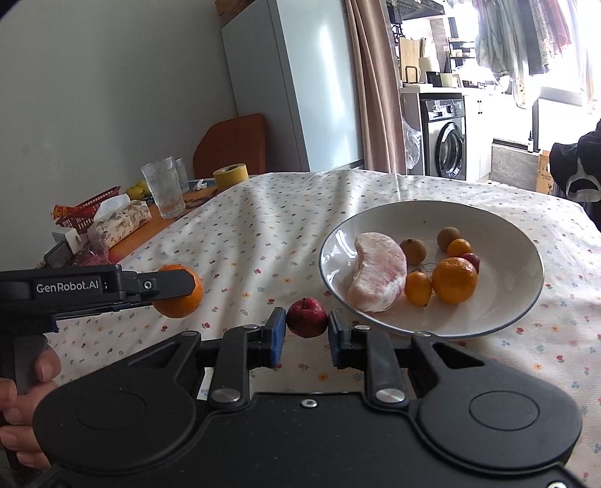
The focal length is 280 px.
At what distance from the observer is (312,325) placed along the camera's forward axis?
0.395ft

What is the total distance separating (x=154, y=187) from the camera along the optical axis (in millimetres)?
509

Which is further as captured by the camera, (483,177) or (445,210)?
(483,177)

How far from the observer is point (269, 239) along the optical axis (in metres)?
0.358

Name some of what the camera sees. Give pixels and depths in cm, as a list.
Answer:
- white plate (526, 300): 15.4 cm

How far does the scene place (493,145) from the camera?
2.093 m

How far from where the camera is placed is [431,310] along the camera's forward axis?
0.685 ft

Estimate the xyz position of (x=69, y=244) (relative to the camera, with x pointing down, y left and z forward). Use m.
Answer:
(-0.007, 0.510, 0.433)

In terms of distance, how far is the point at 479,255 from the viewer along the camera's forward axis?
0.246 m

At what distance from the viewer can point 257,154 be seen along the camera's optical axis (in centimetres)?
110.6

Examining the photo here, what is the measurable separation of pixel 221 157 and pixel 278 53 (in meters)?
0.545

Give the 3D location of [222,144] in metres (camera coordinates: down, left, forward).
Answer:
(-0.488, 0.409, 1.215)

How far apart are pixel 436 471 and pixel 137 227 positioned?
25.52 inches

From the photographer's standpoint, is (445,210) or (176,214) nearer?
(445,210)

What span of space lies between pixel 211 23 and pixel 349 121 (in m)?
0.928

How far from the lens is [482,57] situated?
1.333 metres

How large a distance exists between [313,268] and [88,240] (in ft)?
1.755

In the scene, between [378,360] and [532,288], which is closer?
[378,360]
